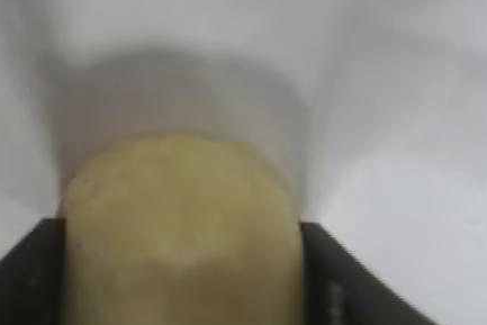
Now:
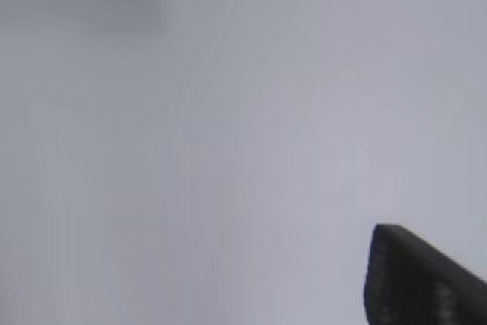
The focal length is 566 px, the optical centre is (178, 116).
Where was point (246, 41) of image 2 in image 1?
out of view
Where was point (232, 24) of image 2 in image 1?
out of view
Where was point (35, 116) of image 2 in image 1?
out of view
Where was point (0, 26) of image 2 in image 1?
out of view
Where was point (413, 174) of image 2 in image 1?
out of view
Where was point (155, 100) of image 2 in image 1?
out of view
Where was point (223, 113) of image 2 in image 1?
out of view
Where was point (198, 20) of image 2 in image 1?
out of view
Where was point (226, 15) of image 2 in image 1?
out of view
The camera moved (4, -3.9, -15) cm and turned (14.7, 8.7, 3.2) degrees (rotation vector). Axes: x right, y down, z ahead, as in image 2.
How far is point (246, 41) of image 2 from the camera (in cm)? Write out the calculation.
In image 1: out of view, so can't triangulate
Depth by eye ≈ 25.7 cm
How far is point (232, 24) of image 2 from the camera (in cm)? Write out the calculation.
In image 1: out of view, so can't triangulate
Depth by eye ≈ 25.5 cm
